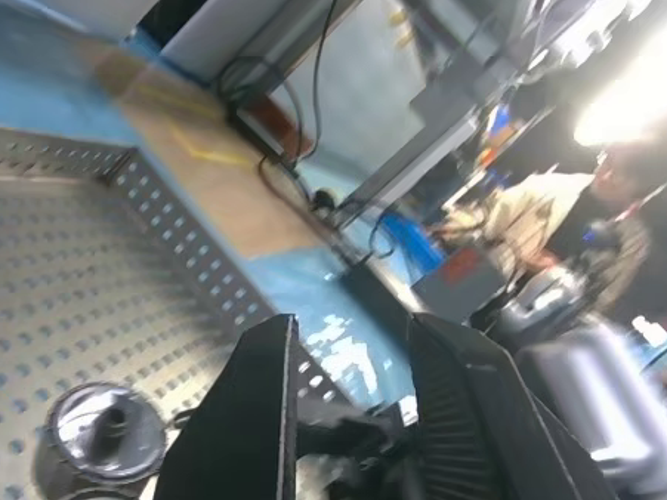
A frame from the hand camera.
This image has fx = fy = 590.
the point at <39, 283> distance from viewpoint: 0.29 m.
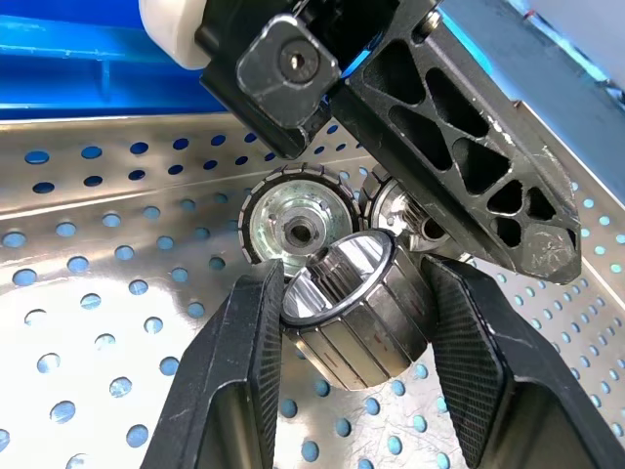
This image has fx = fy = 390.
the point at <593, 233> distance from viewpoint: 0.25 m.
